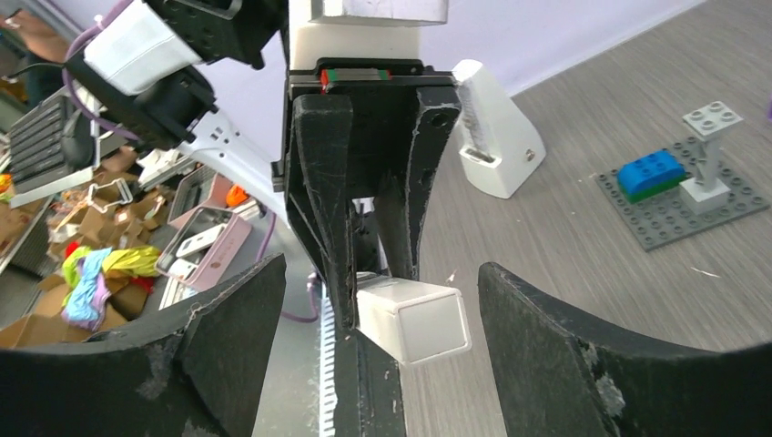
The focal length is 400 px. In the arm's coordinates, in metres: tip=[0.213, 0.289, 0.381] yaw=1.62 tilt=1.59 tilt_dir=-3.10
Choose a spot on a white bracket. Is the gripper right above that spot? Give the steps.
White bracket: at (494, 137)
Going straight down, the gripper lands at: (404, 291)
Gap right in the image ≈ 0.037 m
Gap up in the image ≈ 0.357 m
Image right, in the arm's axes = (cos(yaw), sin(yaw)) = (cos(1.62), sin(1.62)) = (-0.049, 0.999)
Image up, in the arm's axes = (-sin(yaw), cos(yaw)) = (-0.999, -0.049)
Move = gap right × image right + gap up × image up = 0.037 × (-0.049, 0.999) + 0.357 × (-0.999, -0.049) = (-0.358, 0.019) m
Goal = tip + move = (0.213, 0.289) + (-0.358, 0.019) = (-0.145, 0.308) m
Distance to move = √((-0.358)² + 0.019²) = 0.359 m
Lined up (within 0.02 m)? 0.359 ≥ 0.02, so no
